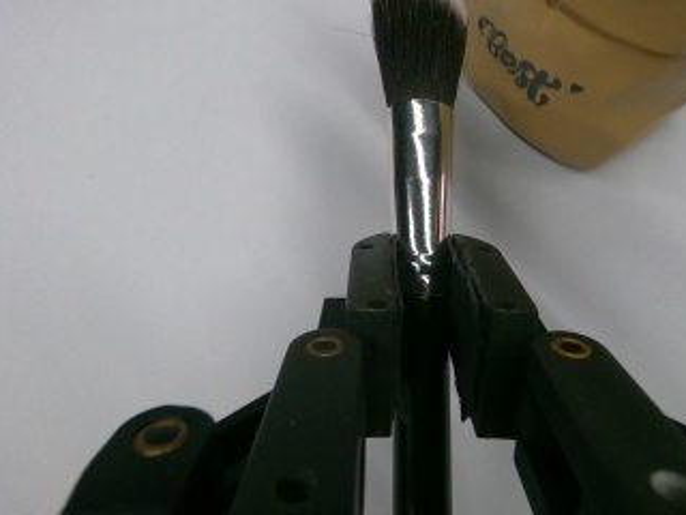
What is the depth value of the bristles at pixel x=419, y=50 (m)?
0.089
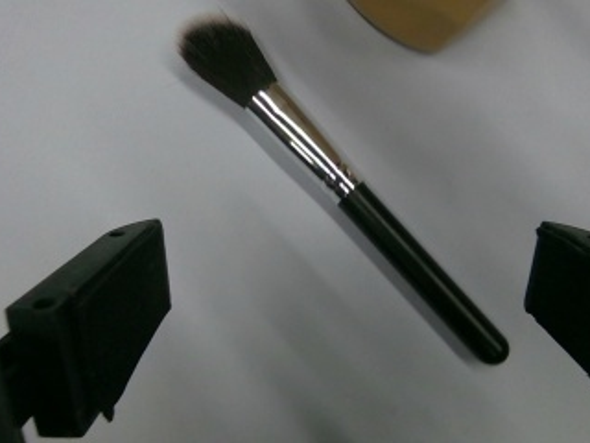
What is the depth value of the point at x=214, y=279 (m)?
0.140
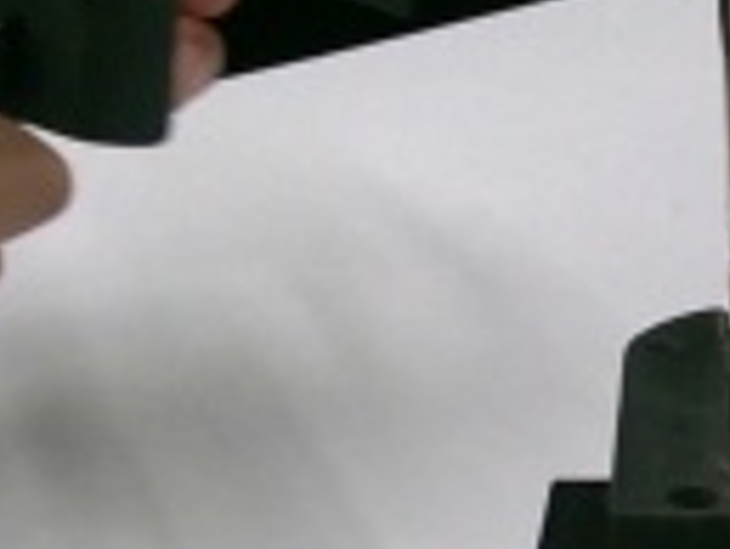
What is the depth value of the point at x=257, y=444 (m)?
0.317
